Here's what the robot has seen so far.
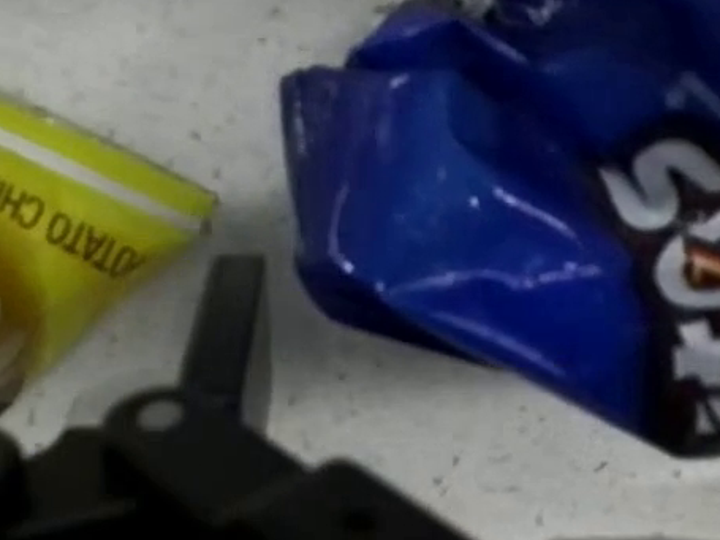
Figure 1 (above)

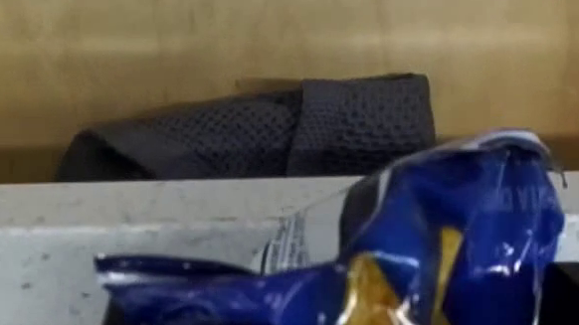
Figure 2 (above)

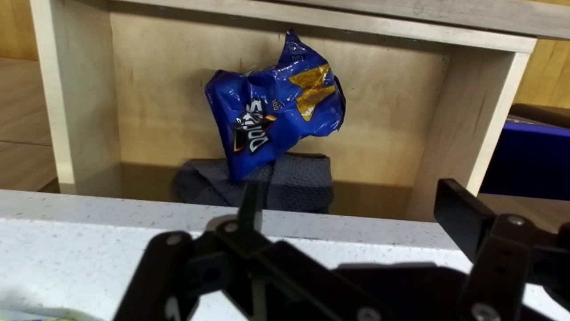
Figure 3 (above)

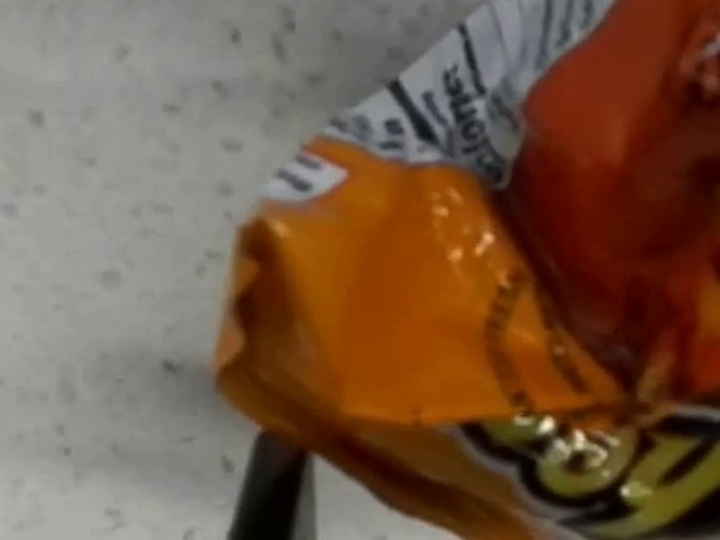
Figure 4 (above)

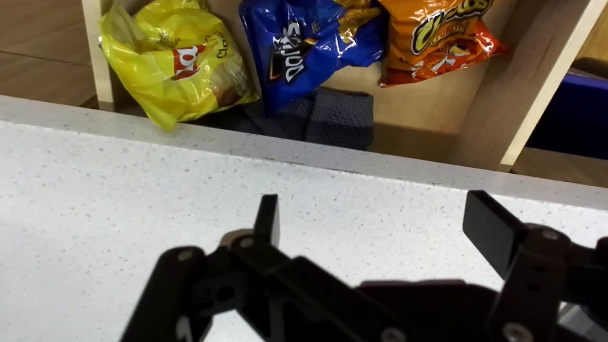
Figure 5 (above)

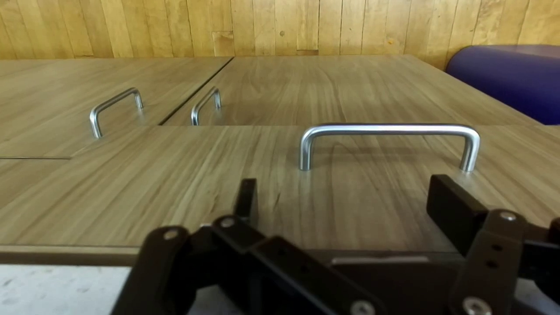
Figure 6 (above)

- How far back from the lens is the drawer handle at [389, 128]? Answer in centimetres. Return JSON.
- {"estimate_cm": 19.5}
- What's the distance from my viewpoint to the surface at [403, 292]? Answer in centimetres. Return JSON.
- {"estimate_cm": 8.6}
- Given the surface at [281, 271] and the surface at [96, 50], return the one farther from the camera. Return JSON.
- {"estimate": "surface at [96, 50]"}
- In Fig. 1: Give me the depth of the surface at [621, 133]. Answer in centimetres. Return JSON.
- {"estimate_cm": 12.5}
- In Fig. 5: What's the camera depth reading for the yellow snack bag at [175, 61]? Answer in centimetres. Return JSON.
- {"estimate_cm": 26.2}
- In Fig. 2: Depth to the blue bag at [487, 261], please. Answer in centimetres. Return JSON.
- {"estimate_cm": 14.9}
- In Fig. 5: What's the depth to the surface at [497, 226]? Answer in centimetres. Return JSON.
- {"estimate_cm": 13.4}
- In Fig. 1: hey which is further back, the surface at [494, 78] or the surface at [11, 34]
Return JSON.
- {"estimate": "surface at [11, 34]"}
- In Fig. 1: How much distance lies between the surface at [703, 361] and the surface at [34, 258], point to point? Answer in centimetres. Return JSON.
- {"estimate_cm": 10.4}
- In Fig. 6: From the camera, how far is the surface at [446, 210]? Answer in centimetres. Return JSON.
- {"estimate_cm": 14.4}
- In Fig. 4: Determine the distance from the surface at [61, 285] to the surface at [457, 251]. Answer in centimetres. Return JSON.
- {"estimate_cm": 9.0}
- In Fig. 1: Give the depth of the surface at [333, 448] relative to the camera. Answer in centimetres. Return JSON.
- {"estimate_cm": 22.5}
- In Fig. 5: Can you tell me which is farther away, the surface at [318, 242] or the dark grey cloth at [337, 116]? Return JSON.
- {"estimate": "dark grey cloth at [337, 116]"}
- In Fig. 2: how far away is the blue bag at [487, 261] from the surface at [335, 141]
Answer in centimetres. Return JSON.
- {"estimate_cm": 17.3}
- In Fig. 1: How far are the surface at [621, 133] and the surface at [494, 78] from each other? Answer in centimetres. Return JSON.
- {"estimate_cm": 1.5}
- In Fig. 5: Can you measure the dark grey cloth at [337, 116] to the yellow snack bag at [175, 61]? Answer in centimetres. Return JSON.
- {"estimate_cm": 15.9}
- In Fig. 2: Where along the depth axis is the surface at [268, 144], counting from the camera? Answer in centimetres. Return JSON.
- {"estimate_cm": 31.9}
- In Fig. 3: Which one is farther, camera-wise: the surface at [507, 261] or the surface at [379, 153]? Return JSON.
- {"estimate": "surface at [379, 153]"}
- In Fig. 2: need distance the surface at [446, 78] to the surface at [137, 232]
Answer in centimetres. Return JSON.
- {"estimate_cm": 20.3}
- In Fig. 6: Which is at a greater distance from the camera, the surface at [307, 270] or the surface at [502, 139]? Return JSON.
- {"estimate": "surface at [502, 139]"}
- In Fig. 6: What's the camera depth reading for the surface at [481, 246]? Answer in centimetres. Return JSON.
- {"estimate_cm": 9.5}
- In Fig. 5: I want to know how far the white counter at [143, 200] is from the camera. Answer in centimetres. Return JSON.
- {"estimate_cm": 26.2}
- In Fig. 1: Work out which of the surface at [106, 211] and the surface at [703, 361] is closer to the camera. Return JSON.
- {"estimate": "surface at [703, 361]"}
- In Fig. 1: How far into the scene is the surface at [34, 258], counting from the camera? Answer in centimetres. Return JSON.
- {"estimate_cm": 18.3}
